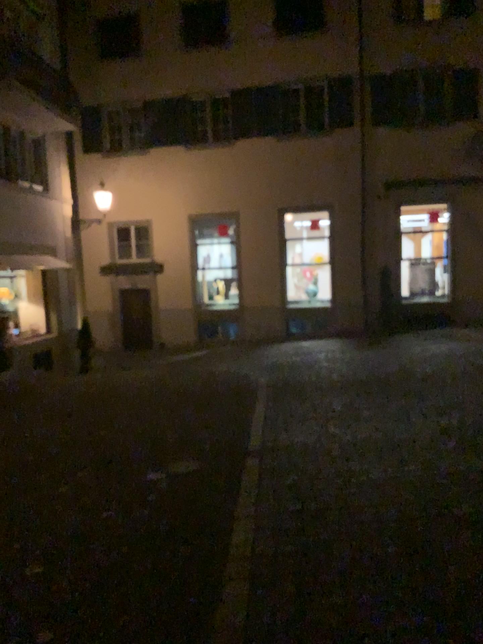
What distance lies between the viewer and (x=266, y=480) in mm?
4641

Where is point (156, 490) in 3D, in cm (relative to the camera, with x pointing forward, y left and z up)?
(453, 70, -146)

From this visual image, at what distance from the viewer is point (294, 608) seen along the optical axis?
2703 mm

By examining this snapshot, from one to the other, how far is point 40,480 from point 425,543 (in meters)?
3.19

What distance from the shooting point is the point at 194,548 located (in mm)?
3436

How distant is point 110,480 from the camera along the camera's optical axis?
4.77m

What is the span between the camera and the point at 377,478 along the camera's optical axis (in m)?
4.48

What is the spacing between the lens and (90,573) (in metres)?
3.14

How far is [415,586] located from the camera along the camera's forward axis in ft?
9.34

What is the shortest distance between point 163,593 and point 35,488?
2.10 meters

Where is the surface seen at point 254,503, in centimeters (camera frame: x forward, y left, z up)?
(416, -10, -144)

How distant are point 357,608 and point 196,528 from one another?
139cm

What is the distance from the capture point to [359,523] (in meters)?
3.68

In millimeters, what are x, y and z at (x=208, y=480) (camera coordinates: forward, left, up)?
(4754, 276, -1446)

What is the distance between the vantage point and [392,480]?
439cm
